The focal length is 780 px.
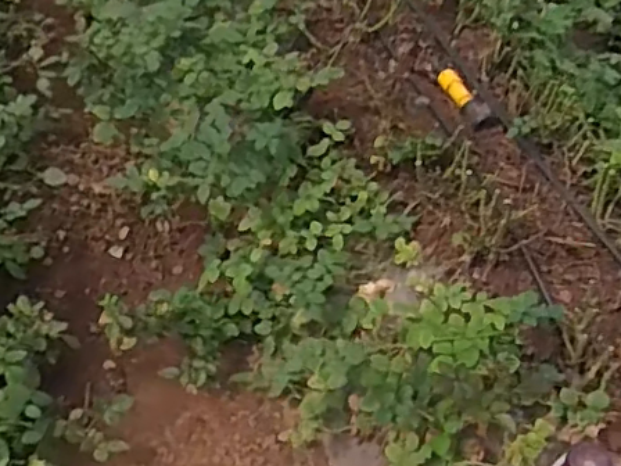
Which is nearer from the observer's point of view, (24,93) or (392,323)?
(392,323)

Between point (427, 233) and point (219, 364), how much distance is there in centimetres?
51.2

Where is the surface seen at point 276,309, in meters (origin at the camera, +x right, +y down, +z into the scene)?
(-0.068, 0.155, 1.570)

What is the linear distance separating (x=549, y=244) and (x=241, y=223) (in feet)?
2.12

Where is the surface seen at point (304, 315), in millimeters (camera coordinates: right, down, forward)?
(-12, 159, 1502)

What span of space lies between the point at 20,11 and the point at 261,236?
1.19 meters

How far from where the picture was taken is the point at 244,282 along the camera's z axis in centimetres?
158.8

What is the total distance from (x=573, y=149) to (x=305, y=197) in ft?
1.86

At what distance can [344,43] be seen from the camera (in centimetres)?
188.4

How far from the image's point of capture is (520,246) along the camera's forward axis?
1.46 metres

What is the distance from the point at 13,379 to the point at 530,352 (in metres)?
0.92

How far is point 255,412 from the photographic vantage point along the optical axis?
1.61 m

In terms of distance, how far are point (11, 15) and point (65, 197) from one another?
668mm

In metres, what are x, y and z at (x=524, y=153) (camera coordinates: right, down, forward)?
(0.453, -0.169, 1.619)

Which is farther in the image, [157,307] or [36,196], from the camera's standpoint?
[36,196]

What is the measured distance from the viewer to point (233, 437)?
5.190ft

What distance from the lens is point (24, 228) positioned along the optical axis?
1835mm

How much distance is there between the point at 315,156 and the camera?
163.5cm

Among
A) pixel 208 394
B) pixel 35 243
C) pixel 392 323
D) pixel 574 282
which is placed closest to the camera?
pixel 392 323

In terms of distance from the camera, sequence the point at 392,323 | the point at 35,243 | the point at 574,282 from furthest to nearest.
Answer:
the point at 35,243
the point at 574,282
the point at 392,323

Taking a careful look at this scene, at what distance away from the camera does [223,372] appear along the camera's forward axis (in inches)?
64.23

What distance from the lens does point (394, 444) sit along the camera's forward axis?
1344mm

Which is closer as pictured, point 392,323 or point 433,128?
point 392,323
